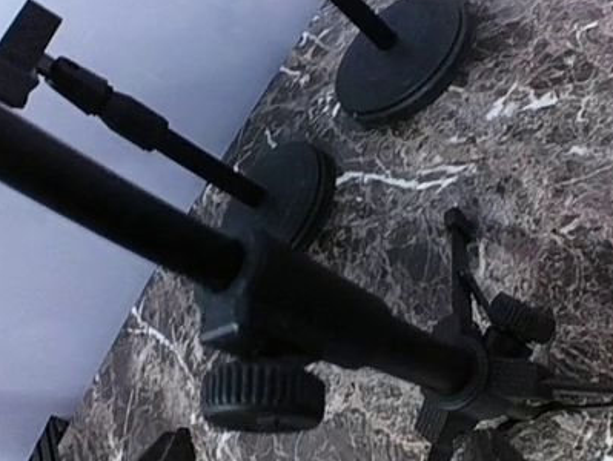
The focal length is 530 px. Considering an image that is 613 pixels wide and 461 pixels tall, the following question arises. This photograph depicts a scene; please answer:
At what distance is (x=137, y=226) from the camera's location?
0.276ft

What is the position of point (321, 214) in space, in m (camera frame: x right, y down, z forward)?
(0.010, -0.010, 0.342)

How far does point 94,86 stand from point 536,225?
0.253 meters

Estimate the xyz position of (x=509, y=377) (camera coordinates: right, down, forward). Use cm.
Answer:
(5.6, 4.2, 13.6)

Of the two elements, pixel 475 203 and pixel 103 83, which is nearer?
pixel 475 203

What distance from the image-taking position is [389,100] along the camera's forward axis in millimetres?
324

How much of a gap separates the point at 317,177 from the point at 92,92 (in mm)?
154

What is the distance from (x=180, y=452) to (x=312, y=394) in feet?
0.094

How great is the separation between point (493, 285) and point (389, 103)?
0.469ft

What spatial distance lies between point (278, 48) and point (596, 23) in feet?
1.193

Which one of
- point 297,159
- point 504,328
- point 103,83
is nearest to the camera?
point 504,328

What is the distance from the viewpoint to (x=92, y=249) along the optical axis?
0.512 metres

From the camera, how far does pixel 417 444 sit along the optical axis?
0.224 meters

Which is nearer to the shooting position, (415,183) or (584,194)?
(584,194)

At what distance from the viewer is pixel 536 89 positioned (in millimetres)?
260

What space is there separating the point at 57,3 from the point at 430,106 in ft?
1.169

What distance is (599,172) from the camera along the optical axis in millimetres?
214

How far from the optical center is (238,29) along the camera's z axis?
1.694 feet

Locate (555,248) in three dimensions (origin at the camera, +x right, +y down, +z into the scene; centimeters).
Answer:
(11.1, 0.9, 21.7)

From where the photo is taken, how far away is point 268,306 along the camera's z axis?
0.091 metres

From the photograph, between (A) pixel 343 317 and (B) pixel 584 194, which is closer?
(A) pixel 343 317

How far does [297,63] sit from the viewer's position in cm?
48.1

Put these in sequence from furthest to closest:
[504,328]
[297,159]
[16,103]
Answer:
1. [297,159]
2. [16,103]
3. [504,328]
